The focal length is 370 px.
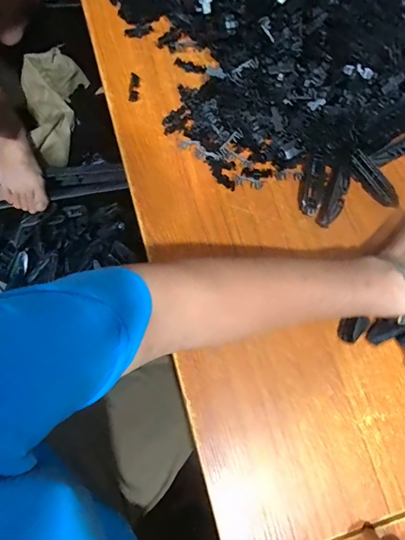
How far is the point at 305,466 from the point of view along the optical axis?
353 mm

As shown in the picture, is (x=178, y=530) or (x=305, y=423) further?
(x=178, y=530)

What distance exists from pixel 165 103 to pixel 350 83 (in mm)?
206

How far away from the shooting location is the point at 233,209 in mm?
412

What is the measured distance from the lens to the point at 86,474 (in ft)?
1.432

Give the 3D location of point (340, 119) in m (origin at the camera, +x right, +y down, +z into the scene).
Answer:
(0.149, -0.163, 0.401)

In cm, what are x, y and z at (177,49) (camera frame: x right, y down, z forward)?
(-3.1, -27.1, 45.6)

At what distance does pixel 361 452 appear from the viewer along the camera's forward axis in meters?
0.357

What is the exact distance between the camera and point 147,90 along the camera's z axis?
44.4 cm

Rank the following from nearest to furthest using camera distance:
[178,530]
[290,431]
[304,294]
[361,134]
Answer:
1. [304,294]
2. [290,431]
3. [361,134]
4. [178,530]

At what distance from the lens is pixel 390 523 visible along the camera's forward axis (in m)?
0.347

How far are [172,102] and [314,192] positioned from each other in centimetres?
19.7

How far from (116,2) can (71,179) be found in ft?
1.096

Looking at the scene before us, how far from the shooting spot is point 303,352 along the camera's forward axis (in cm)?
38.0

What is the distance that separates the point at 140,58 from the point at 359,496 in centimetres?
53.2

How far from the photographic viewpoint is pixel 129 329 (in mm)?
257

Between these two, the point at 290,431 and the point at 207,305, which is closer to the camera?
the point at 207,305

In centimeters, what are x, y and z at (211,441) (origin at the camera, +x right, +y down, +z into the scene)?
(0.8, 16.4, 35.5)

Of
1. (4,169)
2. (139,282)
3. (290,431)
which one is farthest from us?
(4,169)

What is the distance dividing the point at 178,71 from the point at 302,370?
1.232 ft

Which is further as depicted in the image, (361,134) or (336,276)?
(361,134)

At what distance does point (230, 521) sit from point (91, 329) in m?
0.241

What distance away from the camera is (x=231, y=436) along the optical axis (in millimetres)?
357
